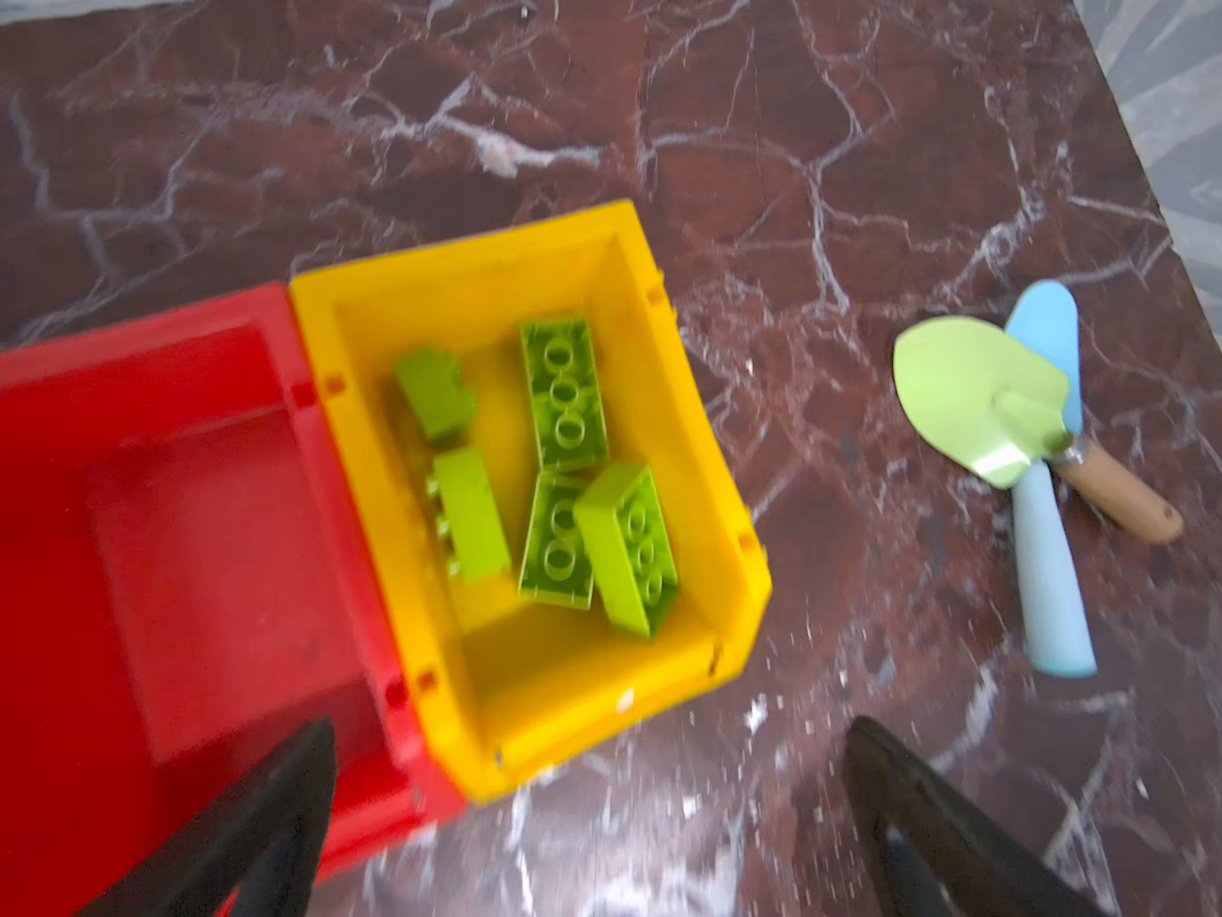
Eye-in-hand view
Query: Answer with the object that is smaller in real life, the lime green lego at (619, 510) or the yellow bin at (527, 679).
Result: lime green lego
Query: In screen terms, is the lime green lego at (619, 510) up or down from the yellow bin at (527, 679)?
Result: up
